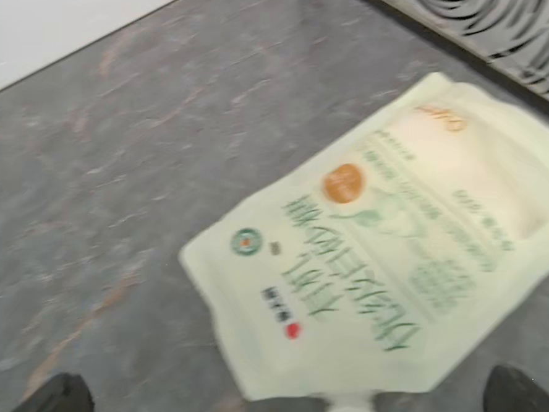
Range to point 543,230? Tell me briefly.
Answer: In this image, the depth of point 543,230 is roughly 8.2 inches.
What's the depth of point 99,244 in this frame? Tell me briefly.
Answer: Seen from the camera, point 99,244 lies at a depth of 11.2 inches.
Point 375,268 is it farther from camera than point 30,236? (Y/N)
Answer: N
